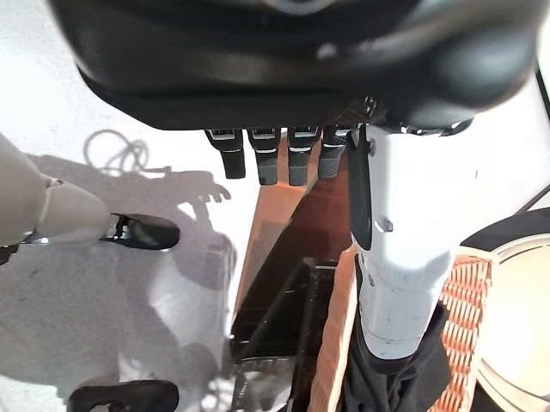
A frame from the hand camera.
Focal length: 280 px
> Find the basket. Give the pixel, then the depth in m.
(463, 293), 0.375 m
> What's the depth to pixel (65, 374)?
0.449 m.
> camera to pixel (255, 285) distance pls
0.482 m.
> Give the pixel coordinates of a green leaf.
I don't see a green leaf.
